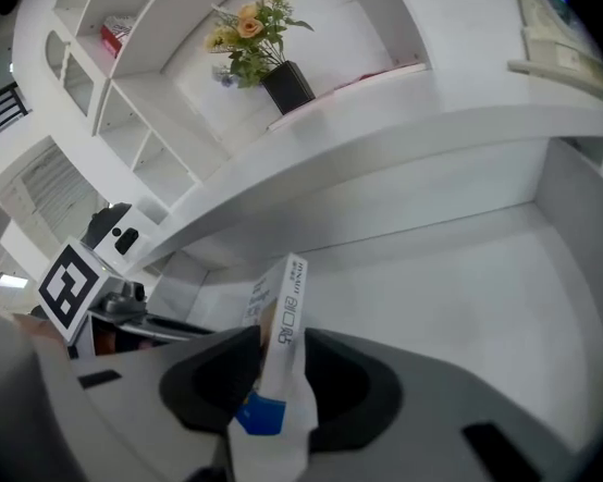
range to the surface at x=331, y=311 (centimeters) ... 14.9
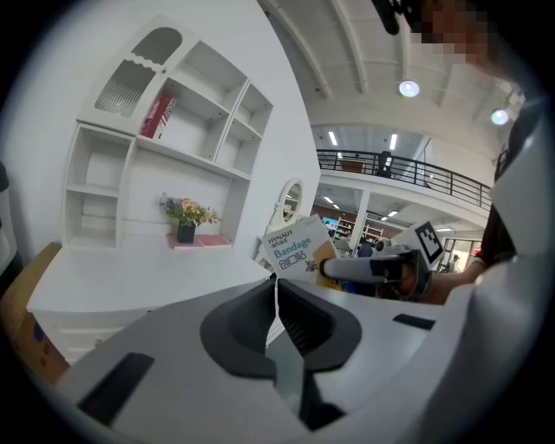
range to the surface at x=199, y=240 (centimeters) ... 81.4
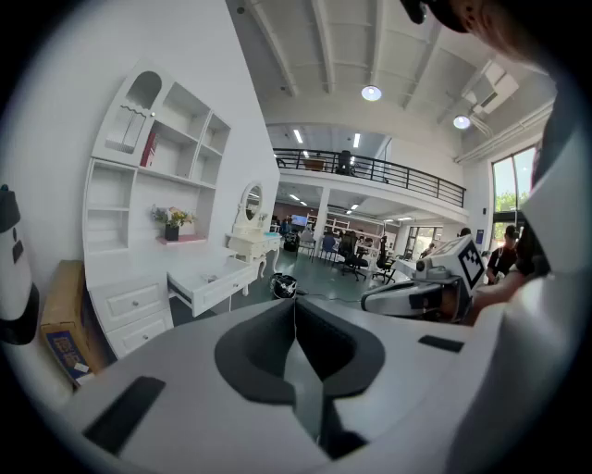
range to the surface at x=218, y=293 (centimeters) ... 66.5
